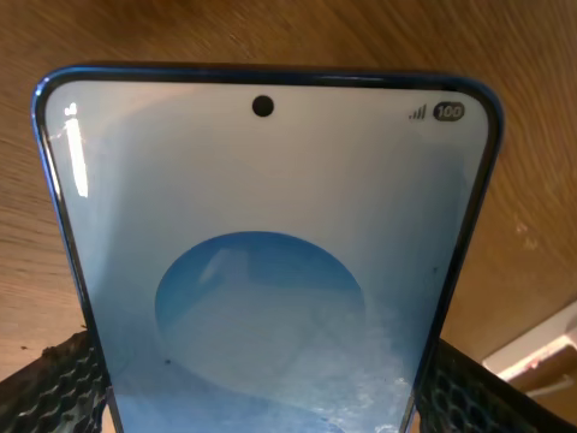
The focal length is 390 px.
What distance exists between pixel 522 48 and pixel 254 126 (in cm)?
19.1

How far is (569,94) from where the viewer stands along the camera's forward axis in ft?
0.753

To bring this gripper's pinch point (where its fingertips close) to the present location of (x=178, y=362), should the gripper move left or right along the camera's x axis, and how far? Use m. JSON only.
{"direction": "left", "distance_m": 0.018}

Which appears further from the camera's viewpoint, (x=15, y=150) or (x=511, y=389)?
(x=15, y=150)

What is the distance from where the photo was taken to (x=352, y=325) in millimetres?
79

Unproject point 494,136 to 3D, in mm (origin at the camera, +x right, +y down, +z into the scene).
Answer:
(32, -12, 62)

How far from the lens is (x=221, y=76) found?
5.8cm

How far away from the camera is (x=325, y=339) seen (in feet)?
0.264

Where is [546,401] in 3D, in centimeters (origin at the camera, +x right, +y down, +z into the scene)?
(51.4, 36.8, 79.7)

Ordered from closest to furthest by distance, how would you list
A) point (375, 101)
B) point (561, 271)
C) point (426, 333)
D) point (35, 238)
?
1. point (375, 101)
2. point (426, 333)
3. point (35, 238)
4. point (561, 271)

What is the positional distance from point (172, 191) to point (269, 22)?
0.105 m

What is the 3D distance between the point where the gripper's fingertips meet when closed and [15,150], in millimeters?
124

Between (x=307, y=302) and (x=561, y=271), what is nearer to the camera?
(x=307, y=302)

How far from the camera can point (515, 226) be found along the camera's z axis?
0.312m

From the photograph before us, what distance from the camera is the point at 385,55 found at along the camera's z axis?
17.1cm

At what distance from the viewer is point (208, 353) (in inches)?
3.23

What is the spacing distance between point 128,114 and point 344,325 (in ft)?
0.183

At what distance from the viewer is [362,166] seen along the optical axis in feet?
0.211

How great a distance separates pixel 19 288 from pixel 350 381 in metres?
0.177

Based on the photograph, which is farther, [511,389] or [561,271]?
[561,271]

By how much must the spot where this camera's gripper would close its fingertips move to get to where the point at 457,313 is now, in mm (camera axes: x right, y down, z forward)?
(172, 62, 298)

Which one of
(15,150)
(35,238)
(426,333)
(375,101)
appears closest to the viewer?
(375,101)

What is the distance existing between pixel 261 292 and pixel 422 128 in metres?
0.041

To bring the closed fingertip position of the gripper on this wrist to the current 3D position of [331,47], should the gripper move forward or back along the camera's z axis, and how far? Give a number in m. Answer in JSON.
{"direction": "forward", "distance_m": 0.064}

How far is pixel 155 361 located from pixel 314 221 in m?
0.047

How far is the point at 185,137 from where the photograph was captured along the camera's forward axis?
6.2 centimetres

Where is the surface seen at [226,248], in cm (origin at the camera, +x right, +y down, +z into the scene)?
(-1.1, 0.6, 7.0)
